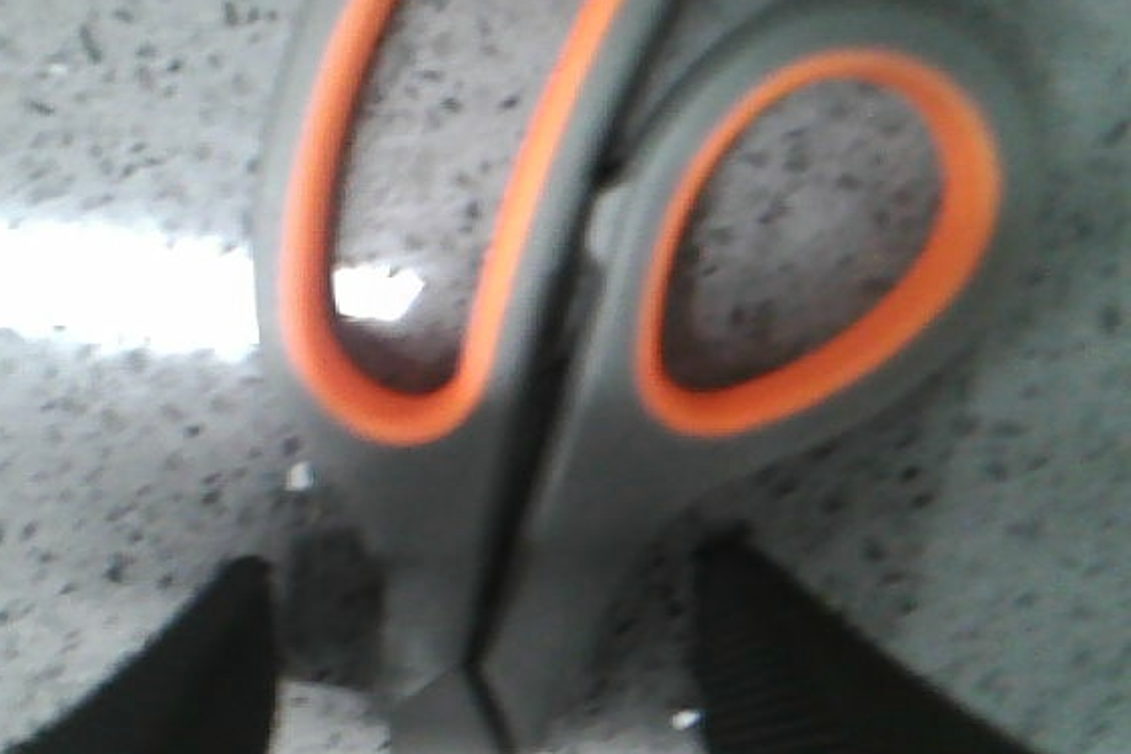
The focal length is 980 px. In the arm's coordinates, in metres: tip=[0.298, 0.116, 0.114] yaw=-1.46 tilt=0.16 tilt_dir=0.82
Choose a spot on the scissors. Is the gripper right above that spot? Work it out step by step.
Scissors: at (509, 489)
Spot straight below the gripper: (501, 620)
Offset right in the picture ~ 0.001 m
Offset up in the picture ~ 0.017 m
Picture right, in the arm's axes = (cos(yaw), sin(yaw)) = (cos(-1.46), sin(-1.46)) = (0.111, -0.994)
Picture up, in the arm's axes = (-sin(yaw), cos(yaw)) = (0.994, 0.111)
Move = offset right * picture right + offset up * picture up = 0.001 * (0.111, -0.994) + 0.017 * (0.994, 0.111) = (0.017, 0.001) m
Target = tip + move = (0.298, 0.116) + (0.017, 0.001) = (0.315, 0.117) m
Distance to move = sqrt(0.017**2 + 0.001**2) = 0.017 m
Lined up (within 0.02 m)? 0.017 < 0.02, so yes
